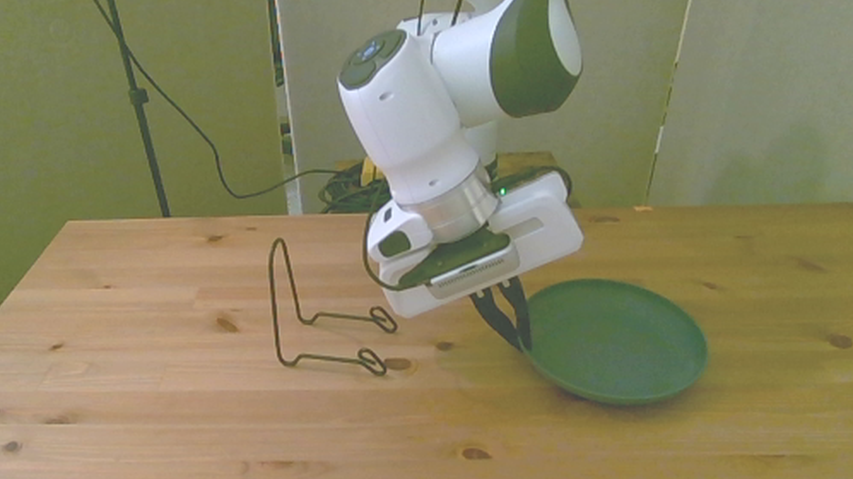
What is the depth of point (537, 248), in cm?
63.5
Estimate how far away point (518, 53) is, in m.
0.55
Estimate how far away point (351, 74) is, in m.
0.56
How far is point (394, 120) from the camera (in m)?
0.55
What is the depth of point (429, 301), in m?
0.68
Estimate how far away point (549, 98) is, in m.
0.57
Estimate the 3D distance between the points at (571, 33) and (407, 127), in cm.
16.1
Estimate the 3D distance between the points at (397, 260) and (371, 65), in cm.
18.6
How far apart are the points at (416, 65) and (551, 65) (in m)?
0.11
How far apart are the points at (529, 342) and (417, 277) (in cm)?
14.4
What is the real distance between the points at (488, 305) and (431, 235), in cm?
11.8
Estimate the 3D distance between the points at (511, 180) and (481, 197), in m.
0.04
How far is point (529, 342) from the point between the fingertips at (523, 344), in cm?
1.6
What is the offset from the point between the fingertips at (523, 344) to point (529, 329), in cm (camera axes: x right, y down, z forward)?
-0.1, -1.9, -2.5
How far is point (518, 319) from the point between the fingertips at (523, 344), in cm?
4.5
